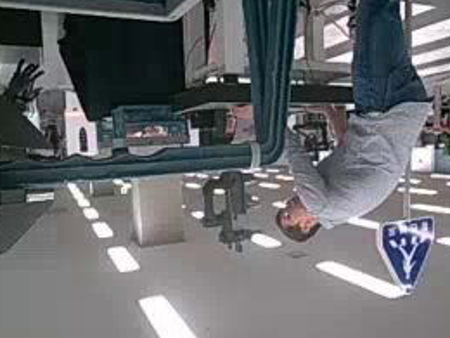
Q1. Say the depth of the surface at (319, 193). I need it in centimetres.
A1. 175.6 cm

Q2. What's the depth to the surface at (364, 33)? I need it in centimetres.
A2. 169.7 cm

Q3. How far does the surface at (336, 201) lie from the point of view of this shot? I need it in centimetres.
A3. 176.4 cm

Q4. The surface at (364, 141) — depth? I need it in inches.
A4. 67.6 in

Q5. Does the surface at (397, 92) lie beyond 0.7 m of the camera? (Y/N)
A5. Y

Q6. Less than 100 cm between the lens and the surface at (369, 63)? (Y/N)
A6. N

